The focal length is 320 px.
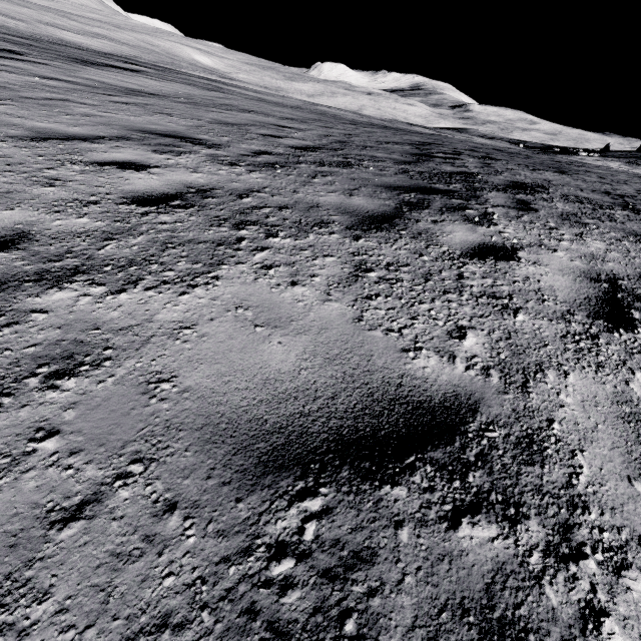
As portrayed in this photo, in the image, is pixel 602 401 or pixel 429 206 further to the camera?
pixel 429 206

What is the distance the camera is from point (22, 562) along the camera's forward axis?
0.93m

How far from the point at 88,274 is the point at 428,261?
2.52m

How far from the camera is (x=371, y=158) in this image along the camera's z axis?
21.2ft

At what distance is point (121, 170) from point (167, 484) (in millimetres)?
3700

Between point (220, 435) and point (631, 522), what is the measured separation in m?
1.70

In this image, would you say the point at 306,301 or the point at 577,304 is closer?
the point at 306,301

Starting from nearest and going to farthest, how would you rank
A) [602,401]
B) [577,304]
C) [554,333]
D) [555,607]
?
[555,607], [602,401], [554,333], [577,304]

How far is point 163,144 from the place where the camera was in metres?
4.67

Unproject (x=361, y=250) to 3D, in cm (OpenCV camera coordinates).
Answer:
(35, -60, 275)

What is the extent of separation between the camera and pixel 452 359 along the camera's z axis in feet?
6.15

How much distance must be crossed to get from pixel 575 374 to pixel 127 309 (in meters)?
2.66

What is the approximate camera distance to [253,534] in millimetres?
1072

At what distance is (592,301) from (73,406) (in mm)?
3501

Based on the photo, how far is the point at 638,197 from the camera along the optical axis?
296 inches

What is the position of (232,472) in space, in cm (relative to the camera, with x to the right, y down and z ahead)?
(-34, 58, 123)

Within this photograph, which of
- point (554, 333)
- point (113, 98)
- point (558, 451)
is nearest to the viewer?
point (558, 451)

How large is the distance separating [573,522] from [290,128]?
31.0 ft

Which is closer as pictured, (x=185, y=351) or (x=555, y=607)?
(x=555, y=607)

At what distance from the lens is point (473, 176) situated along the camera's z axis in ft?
20.0

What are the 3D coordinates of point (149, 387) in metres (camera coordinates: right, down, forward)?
(-0.79, 0.31, 1.48)

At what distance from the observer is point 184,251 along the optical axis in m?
2.42

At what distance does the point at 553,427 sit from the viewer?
1594 mm
